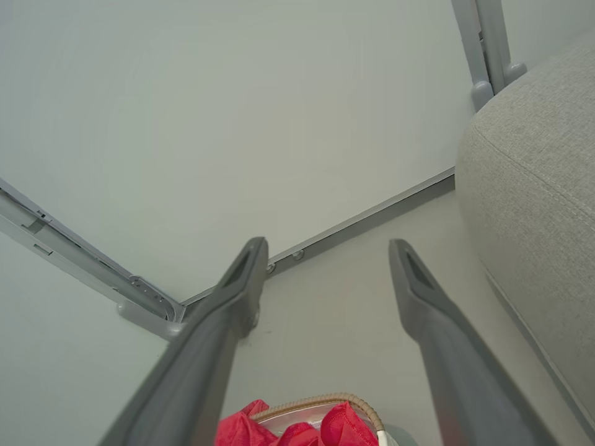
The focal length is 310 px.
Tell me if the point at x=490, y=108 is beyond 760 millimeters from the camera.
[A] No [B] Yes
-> A
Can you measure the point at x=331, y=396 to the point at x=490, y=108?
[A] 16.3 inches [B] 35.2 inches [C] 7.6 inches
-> A
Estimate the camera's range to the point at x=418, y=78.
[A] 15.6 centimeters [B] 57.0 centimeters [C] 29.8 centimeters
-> B
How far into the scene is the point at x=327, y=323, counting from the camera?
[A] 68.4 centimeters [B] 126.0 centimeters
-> A
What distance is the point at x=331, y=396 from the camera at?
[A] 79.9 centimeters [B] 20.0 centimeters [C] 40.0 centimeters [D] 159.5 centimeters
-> C
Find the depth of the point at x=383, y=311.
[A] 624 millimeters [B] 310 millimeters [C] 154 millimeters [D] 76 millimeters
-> A
